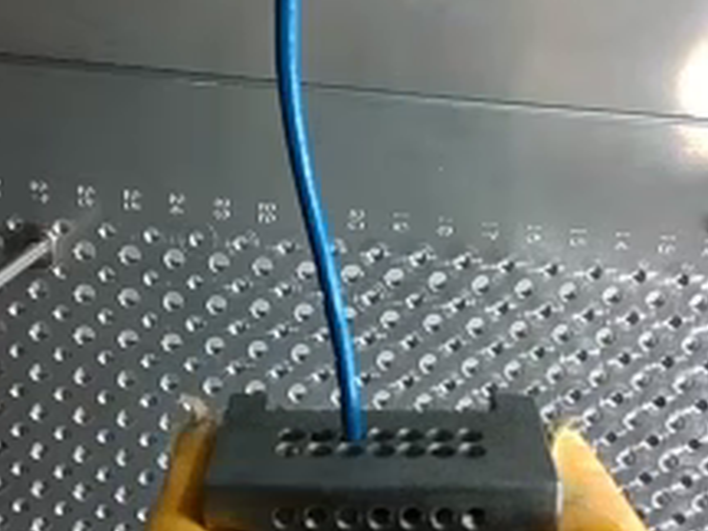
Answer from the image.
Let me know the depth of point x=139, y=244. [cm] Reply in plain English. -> It's roughly 44.5 cm from the lens.
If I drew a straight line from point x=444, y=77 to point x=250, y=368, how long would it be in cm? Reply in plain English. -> My estimate is 15.9 cm.
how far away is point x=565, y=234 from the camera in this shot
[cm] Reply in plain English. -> Roughly 44.3 cm.
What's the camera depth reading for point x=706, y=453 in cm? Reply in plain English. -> Roughly 46.9 cm.
